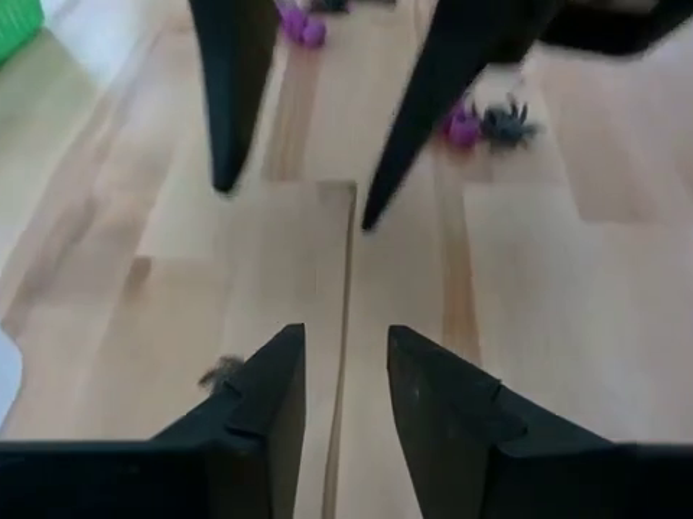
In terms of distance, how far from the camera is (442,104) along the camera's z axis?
131 millimetres

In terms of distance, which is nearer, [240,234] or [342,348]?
[342,348]

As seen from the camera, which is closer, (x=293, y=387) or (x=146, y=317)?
(x=293, y=387)

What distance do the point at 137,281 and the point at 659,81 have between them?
0.844 feet

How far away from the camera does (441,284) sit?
0.563ft

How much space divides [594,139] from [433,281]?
0.107m

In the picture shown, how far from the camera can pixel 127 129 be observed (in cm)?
23.0

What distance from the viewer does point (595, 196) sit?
0.640ft

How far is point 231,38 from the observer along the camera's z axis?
13.6 centimetres

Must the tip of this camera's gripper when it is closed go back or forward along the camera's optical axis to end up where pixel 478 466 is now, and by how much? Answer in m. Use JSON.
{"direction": "back", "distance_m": 0.046}

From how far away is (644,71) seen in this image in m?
0.243

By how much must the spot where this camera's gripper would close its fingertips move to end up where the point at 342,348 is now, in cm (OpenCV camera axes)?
(-0.2, 1.0, 4.8)

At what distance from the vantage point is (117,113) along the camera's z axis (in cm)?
23.9

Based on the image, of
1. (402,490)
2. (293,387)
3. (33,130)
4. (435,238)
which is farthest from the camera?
(33,130)

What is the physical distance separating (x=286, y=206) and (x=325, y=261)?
0.033 meters

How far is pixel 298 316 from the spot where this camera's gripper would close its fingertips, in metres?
0.058

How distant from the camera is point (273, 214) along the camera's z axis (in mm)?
194

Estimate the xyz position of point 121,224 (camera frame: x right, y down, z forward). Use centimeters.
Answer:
(-9.6, -1.5, 19.2)

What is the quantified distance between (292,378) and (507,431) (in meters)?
0.033

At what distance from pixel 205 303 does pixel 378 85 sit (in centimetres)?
14.7

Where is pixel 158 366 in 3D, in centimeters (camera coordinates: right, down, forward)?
(-6.4, 3.7, 15.4)

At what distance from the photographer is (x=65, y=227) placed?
0.192m

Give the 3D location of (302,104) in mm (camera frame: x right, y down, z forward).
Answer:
(-23, -79, 237)

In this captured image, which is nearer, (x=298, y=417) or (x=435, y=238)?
(x=298, y=417)

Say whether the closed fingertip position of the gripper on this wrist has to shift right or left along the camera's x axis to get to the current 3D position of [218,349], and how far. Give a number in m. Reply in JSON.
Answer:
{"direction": "left", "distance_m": 0.044}

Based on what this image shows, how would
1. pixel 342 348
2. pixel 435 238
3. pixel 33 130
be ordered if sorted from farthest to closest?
pixel 33 130, pixel 435 238, pixel 342 348

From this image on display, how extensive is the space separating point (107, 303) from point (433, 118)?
5.21 inches
